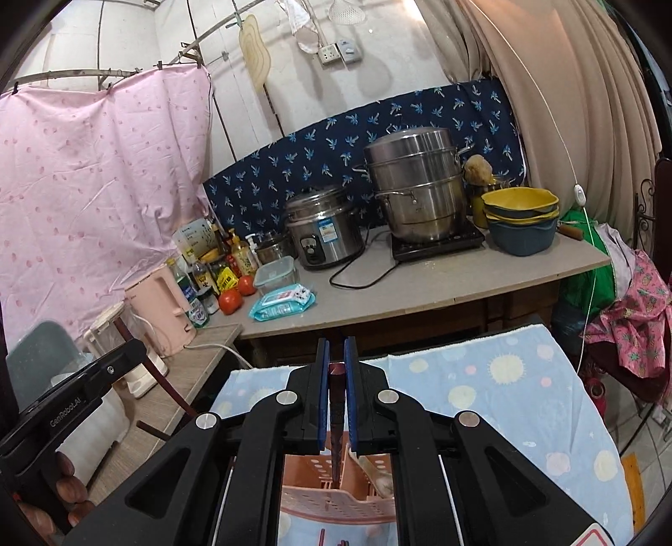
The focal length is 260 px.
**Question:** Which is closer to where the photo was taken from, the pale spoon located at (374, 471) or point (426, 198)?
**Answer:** The pale spoon located at (374, 471)

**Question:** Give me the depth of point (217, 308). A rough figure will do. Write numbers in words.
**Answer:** Ninety centimetres

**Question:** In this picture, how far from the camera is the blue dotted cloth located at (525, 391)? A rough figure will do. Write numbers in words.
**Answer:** Twenty-nine centimetres

